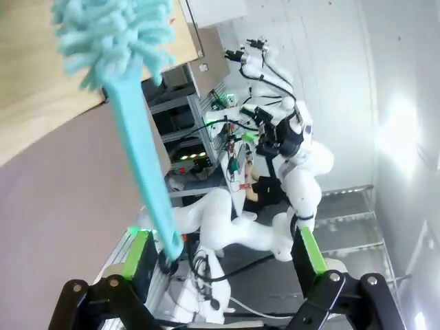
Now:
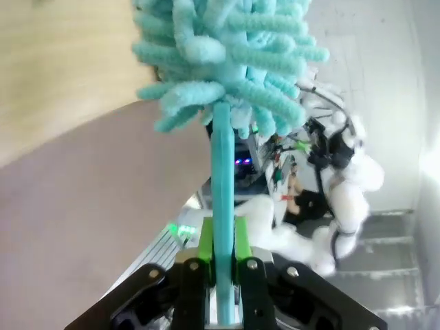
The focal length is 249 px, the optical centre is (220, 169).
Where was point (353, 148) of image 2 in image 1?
[301, 134]
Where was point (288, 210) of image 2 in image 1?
[247, 198]
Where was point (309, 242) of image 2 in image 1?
[268, 229]
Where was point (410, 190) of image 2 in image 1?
[367, 167]
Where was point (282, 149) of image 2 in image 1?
[235, 139]
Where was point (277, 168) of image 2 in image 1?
[232, 158]
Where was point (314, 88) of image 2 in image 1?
[262, 76]
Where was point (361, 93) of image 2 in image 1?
[310, 77]
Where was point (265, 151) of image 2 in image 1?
[218, 143]
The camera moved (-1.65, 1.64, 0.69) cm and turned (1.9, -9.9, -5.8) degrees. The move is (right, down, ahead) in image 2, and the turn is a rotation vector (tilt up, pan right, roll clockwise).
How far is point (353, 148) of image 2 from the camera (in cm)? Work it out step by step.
Same point in image 1: (301, 134)
Lens distortion: too large to triangulate
Depth by eye ≈ 58.3 cm
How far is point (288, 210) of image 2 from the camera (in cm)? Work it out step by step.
Same point in image 1: (247, 198)
Lens distortion: small
With the camera's turn undone = (247, 198) rotated by (-1.9, 9.9, 5.8) degrees = (288, 212)
Parallax in y = 212 - 210 = 2 px, too small to triangulate
Depth by eye ≈ 248.8 cm
